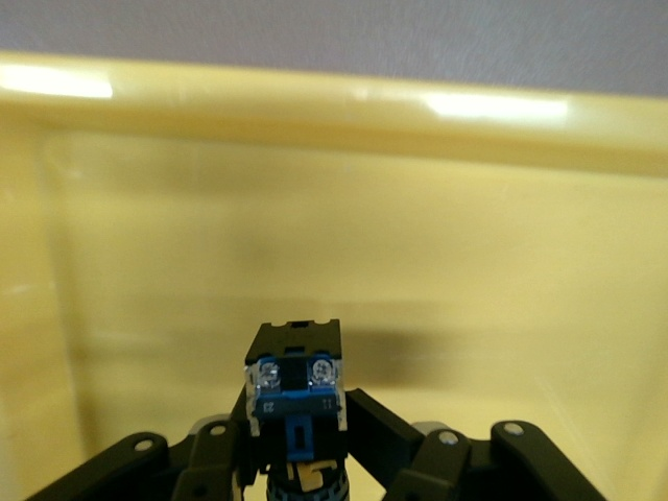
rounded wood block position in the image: not in the image
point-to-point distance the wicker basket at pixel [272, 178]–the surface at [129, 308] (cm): not found
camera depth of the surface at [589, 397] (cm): 17.7
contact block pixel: [296, 402]
